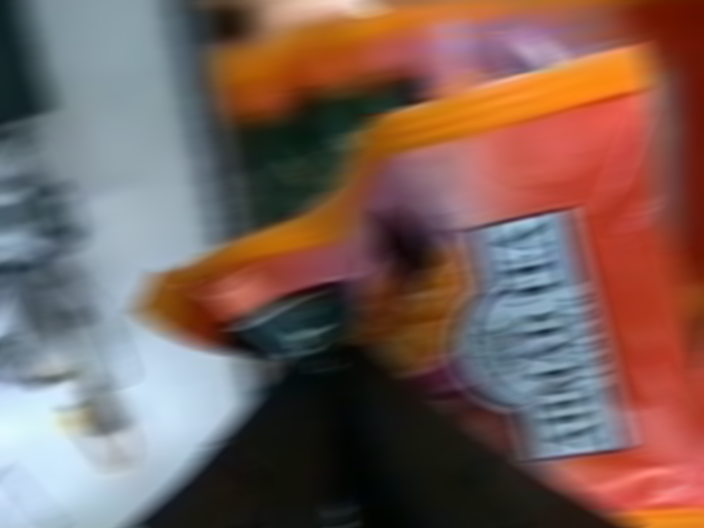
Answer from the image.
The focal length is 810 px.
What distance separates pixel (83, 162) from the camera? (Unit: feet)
7.6
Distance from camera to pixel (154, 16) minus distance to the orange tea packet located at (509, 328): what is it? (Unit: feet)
5.5
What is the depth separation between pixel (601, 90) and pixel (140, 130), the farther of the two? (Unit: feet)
6.3
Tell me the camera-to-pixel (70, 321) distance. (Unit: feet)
9.2
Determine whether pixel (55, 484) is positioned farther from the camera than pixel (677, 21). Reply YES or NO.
YES
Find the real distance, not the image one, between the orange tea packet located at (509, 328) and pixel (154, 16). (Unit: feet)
6.0
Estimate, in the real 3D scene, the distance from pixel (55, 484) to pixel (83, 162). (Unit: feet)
6.0
